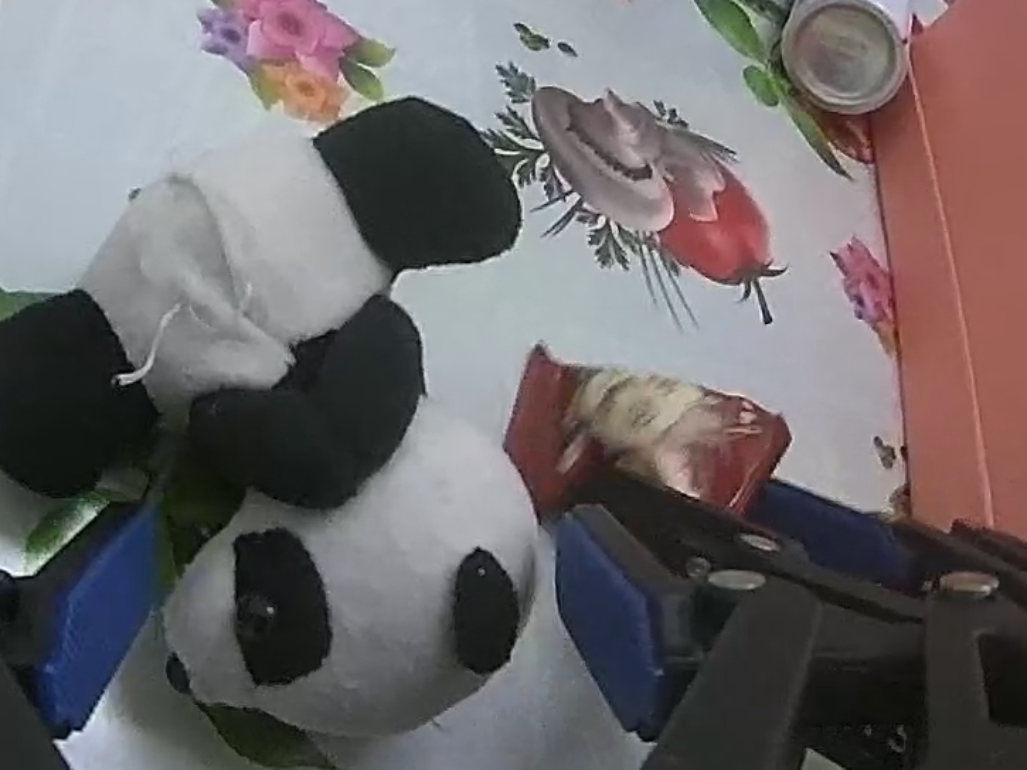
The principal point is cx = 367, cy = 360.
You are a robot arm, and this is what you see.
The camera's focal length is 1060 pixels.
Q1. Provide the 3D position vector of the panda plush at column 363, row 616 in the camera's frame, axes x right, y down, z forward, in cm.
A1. [0.1, 4.8, 14.6]

